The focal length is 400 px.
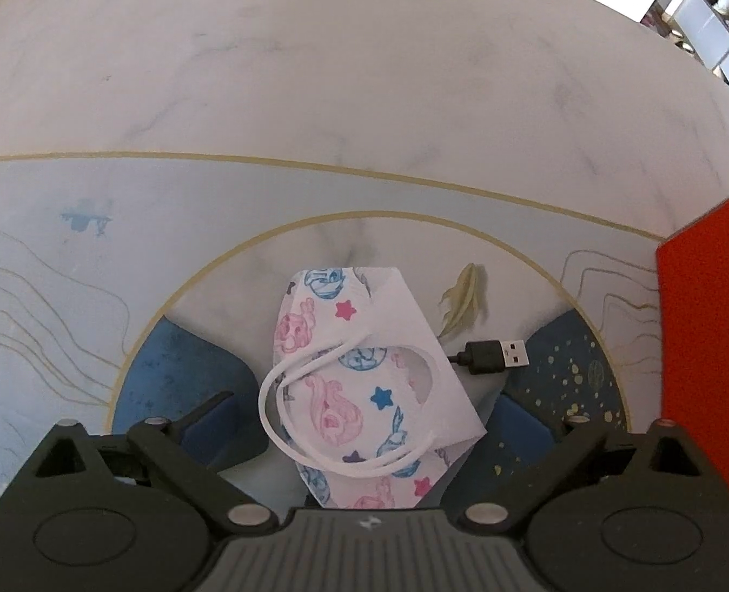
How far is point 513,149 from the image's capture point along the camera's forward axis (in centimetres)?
20.4

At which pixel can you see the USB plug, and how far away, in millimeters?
[497, 357], 164 millimeters

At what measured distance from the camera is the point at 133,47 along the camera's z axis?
0.210m

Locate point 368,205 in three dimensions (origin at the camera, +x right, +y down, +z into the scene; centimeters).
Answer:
(0.2, -4.2, 18.5)

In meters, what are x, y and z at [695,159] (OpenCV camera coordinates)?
(0.264, -0.110, 0.229)

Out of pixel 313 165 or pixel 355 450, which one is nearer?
pixel 355 450

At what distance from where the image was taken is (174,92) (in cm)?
19.9

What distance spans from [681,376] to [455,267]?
134 mm

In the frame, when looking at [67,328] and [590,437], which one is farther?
[67,328]

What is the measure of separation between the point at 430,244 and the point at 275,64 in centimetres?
14.4

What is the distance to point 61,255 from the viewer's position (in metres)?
0.165

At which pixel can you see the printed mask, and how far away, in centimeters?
(366, 392), 13.5 centimeters

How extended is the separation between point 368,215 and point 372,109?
67 mm

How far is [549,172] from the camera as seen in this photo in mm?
202

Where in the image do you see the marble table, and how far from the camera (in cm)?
[318, 58], 21.3 cm

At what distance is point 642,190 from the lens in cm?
20.9

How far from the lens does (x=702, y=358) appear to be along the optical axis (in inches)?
5.66

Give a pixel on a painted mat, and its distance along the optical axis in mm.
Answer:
[38,284], 159 mm

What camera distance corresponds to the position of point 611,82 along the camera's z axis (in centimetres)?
23.9

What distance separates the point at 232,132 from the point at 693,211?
0.303 m

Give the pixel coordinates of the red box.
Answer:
(724,371)

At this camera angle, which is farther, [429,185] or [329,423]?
[429,185]
